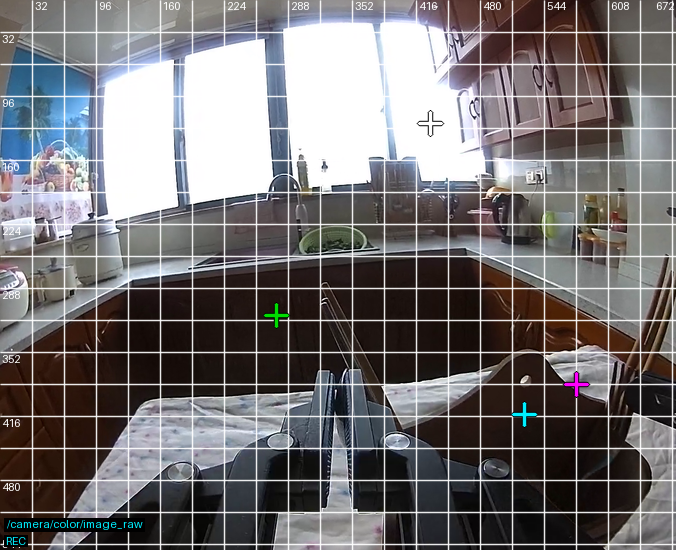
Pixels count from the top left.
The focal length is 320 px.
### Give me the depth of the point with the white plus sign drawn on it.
Roughly 185.7 cm.

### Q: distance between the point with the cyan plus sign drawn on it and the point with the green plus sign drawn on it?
Roughly 118.6 cm.

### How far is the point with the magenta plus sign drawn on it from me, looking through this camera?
Roughly 35.8 cm.

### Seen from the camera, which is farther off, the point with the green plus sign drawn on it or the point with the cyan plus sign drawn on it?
The point with the green plus sign drawn on it.

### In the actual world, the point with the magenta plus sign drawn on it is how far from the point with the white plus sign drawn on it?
Roughly 188.7 cm.

